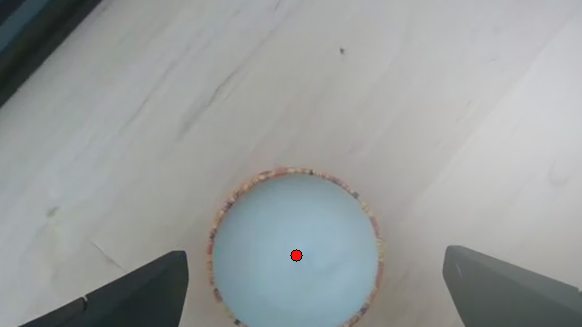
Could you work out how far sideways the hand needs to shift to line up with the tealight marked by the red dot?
Left 4 mm.

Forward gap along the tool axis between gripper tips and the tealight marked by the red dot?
12 mm.

